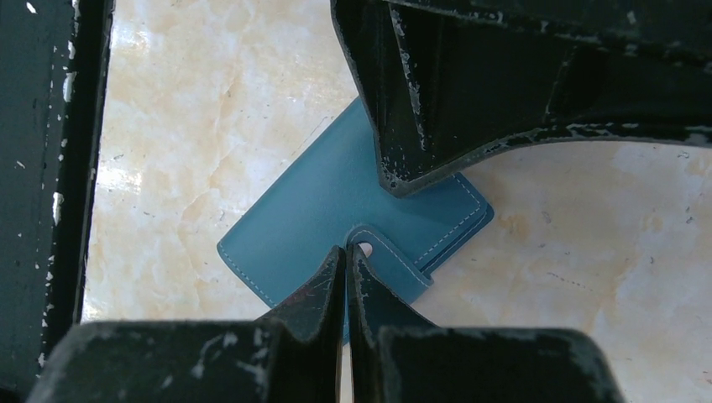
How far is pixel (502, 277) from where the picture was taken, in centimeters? 16.9 centimeters
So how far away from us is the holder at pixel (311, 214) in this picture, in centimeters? 16.2 centimeters
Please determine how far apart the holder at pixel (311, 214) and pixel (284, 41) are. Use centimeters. 7.9 centimeters
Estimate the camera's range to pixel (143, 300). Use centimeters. 19.7 centimeters
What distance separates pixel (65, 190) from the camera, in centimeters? 19.1 centimeters
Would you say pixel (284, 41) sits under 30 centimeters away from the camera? yes
